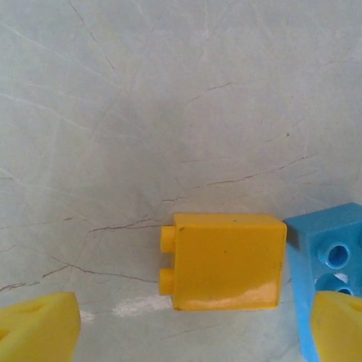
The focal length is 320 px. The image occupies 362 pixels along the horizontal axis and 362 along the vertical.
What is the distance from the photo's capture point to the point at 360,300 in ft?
0.260

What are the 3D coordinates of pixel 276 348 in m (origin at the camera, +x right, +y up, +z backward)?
(0.041, -0.072, -0.134)

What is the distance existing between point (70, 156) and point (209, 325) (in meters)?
0.085

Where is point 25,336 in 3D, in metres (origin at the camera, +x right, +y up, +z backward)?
(-0.032, -0.032, -0.066)

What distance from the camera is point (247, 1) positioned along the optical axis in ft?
0.364

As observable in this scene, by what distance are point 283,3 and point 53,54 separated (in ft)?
0.265

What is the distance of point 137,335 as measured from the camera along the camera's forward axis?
0.125m

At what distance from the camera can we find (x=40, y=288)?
0.118 meters

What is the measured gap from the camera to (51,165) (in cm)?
11.2

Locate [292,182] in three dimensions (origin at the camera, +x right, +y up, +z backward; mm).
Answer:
(43, 0, -123)

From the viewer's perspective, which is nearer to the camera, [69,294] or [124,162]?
[69,294]

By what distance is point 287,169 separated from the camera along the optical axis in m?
0.122

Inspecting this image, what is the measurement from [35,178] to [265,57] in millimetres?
92

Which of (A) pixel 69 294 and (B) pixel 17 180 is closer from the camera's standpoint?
(A) pixel 69 294

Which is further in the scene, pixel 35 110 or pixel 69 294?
pixel 35 110

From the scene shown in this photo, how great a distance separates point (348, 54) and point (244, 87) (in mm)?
42

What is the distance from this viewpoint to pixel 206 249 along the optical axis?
10.7 centimetres

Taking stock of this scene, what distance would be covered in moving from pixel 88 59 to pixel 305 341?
0.444 ft

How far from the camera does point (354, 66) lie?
0.119 metres

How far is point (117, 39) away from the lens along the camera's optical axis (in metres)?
0.108

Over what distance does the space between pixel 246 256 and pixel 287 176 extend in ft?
0.119
